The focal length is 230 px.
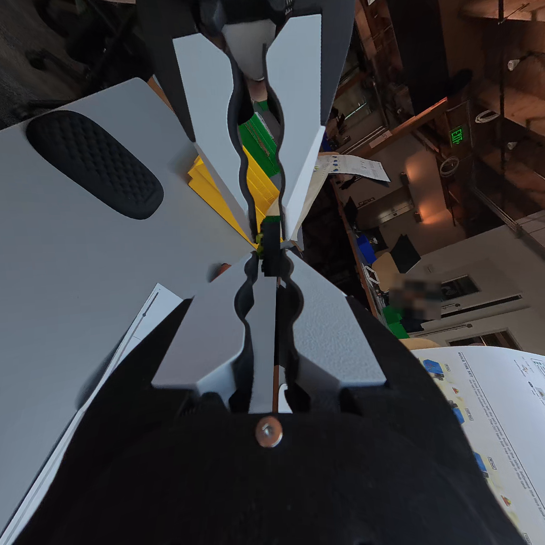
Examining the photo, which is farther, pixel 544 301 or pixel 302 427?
pixel 544 301

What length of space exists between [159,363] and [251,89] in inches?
6.86

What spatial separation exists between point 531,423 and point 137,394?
0.545 m

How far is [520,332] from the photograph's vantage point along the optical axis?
341.2cm

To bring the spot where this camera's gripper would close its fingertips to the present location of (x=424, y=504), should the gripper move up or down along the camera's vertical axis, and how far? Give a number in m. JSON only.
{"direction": "down", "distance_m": 0.054}

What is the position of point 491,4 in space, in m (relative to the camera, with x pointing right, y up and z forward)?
(2.839, 3.474, 2.960)

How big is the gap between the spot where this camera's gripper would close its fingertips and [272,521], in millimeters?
127

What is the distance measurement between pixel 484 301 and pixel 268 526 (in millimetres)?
5298

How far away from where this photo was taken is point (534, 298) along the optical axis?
3.524 m

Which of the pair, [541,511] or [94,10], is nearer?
[541,511]

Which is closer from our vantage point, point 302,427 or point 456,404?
point 302,427

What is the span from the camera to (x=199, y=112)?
11.3cm

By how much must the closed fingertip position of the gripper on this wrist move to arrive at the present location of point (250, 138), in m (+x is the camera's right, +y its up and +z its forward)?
(-0.071, 0.429, 0.598)

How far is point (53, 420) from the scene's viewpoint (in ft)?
0.754

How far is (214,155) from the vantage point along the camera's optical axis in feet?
0.394

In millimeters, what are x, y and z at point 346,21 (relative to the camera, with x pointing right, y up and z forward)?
(31, 107, 97)

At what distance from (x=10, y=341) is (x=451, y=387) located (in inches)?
23.85

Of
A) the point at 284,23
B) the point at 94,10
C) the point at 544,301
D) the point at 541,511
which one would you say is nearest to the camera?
the point at 284,23

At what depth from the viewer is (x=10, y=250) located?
0.254 m

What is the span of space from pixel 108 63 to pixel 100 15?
0.292 m

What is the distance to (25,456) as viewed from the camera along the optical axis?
0.682ft

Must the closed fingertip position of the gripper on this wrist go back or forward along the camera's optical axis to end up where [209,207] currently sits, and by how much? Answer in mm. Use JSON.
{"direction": "forward", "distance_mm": 433}

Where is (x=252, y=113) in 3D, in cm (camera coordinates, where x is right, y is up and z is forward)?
(-1.4, 10.6, 15.3)

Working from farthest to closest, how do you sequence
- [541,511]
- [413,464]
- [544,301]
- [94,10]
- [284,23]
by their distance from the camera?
1. [544,301]
2. [94,10]
3. [541,511]
4. [284,23]
5. [413,464]

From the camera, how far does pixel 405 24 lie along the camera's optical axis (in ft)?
11.682

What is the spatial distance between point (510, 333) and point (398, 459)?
505.4cm

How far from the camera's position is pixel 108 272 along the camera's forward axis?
32.7 centimetres
